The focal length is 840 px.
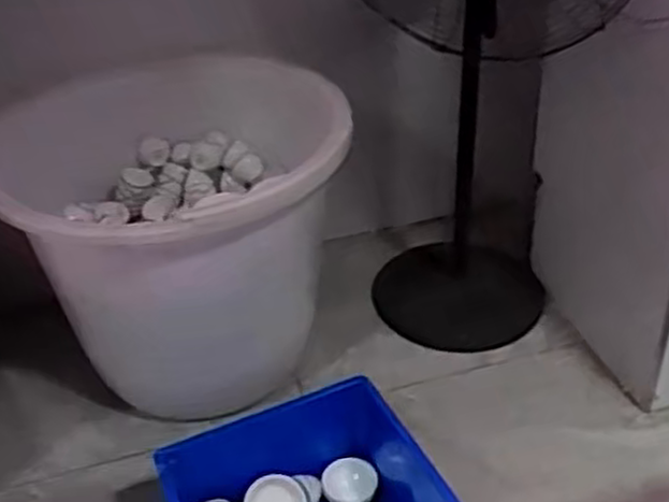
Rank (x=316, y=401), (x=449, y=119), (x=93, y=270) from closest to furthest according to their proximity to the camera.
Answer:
(x=93, y=270) → (x=316, y=401) → (x=449, y=119)

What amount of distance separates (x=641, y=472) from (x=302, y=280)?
0.769m

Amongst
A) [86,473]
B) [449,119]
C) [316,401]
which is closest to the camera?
[316,401]

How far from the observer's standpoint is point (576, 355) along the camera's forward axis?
195.1 cm

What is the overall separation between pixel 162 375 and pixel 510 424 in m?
0.732

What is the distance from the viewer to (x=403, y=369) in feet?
6.294

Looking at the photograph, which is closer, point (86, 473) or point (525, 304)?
point (86, 473)

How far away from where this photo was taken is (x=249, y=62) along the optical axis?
71.66 inches

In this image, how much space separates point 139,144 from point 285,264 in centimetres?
56.8

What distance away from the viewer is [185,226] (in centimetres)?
135.9

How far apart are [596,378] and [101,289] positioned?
43.32 inches

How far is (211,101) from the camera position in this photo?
1.857 meters

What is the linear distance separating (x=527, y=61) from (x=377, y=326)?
28.68 inches

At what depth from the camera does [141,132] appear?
1868mm

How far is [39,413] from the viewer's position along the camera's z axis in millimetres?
1866

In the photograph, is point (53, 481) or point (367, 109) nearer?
point (53, 481)

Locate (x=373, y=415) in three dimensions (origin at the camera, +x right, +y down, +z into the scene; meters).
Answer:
(0.074, 0.313, 1.597)

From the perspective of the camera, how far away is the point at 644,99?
1611mm

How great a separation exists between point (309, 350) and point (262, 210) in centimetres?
65.8

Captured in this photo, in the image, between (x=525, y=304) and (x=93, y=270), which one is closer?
(x=93, y=270)

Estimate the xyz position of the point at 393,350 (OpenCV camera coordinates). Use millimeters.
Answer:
(138, 234, 1967)

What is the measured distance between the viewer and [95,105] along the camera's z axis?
1829 mm

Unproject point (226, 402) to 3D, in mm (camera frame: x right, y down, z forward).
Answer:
(-248, 347, 1920)
